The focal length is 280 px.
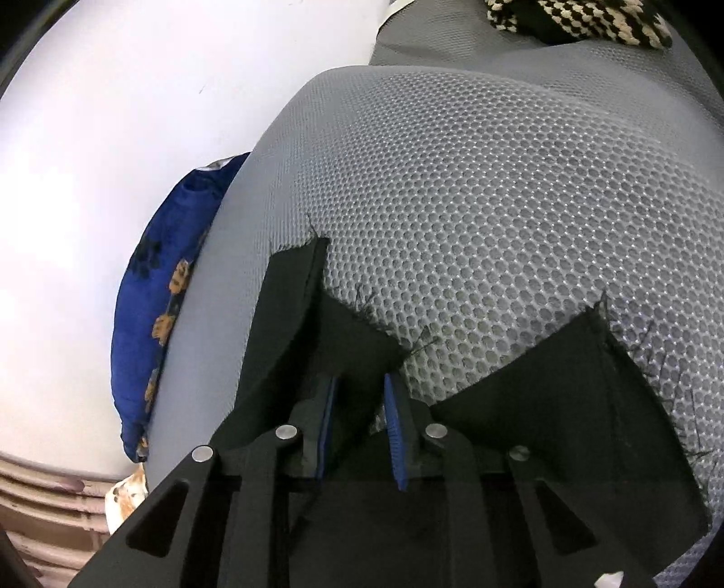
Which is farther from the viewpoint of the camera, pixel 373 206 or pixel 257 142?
pixel 257 142

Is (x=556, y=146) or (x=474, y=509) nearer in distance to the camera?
(x=474, y=509)

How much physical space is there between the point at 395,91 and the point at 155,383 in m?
0.626

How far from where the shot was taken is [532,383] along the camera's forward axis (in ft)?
0.248

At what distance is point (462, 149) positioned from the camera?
0.112 m

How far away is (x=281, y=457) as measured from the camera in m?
0.068

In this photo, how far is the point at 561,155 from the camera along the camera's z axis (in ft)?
0.262

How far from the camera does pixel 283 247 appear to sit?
0.625ft

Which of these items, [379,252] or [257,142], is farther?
[257,142]

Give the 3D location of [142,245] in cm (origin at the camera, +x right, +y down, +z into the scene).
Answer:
(-31.0, -8.5, 29.8)

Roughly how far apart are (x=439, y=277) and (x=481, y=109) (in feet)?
0.311

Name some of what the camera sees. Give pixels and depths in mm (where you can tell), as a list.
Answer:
- frayed leg hem (343,326): 133 mm
- white wall (113,135)

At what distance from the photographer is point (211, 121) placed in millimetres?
291

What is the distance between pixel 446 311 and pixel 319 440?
0.065m

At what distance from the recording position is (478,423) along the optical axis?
0.084 metres

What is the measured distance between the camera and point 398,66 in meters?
0.161

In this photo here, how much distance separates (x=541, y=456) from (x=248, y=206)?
30.1 cm

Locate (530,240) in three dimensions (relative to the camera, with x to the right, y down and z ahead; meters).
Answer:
(0.061, -0.024, 0.086)
